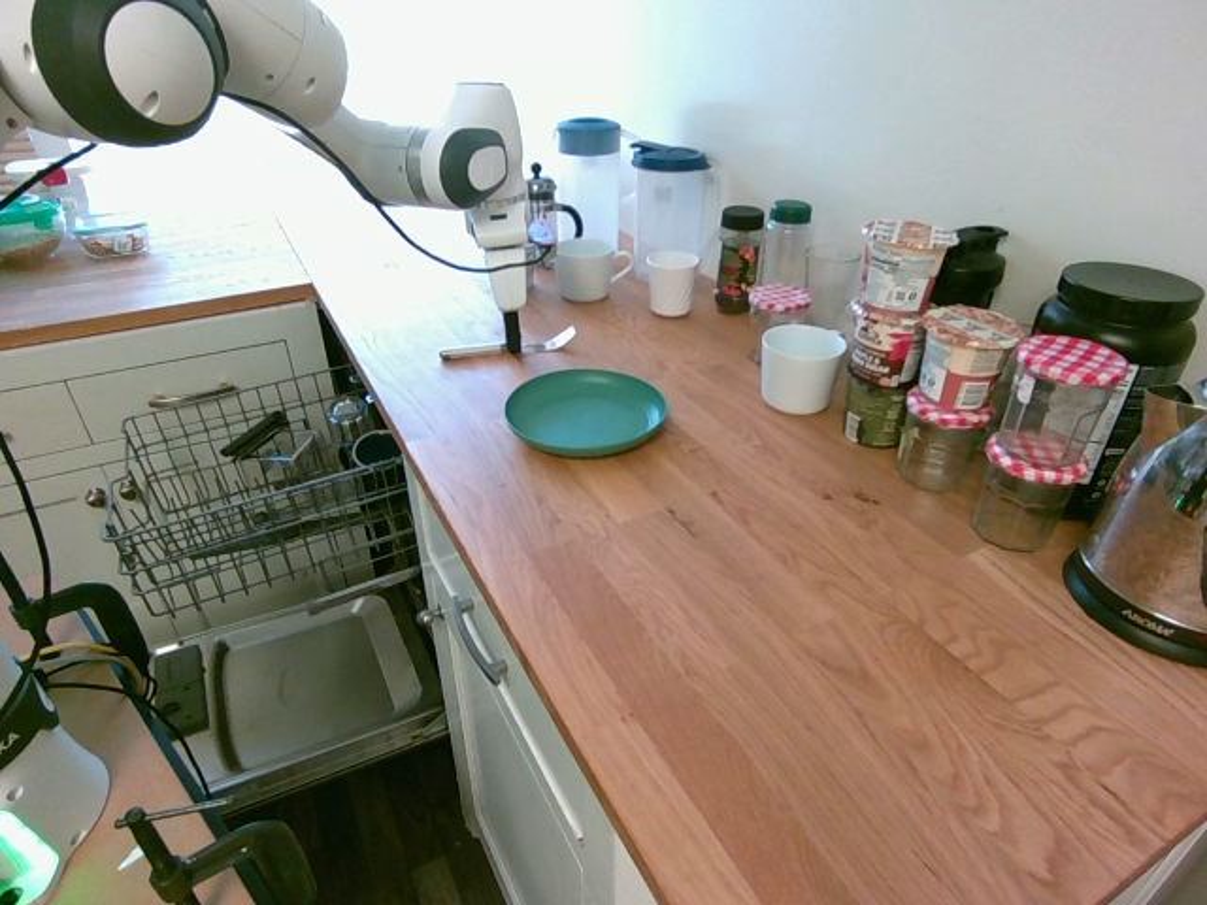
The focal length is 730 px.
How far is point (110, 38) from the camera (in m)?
0.421
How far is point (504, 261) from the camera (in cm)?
88.4
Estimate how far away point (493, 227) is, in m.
0.879
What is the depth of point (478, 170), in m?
0.809
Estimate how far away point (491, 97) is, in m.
0.831
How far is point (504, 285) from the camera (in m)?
0.895
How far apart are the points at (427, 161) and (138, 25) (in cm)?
37.5
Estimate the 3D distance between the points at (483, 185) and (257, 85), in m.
0.280
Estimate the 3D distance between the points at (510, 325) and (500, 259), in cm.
13.7
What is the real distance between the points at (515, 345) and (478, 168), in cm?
27.9
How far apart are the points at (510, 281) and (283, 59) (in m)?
0.364
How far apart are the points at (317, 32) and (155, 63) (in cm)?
18.8
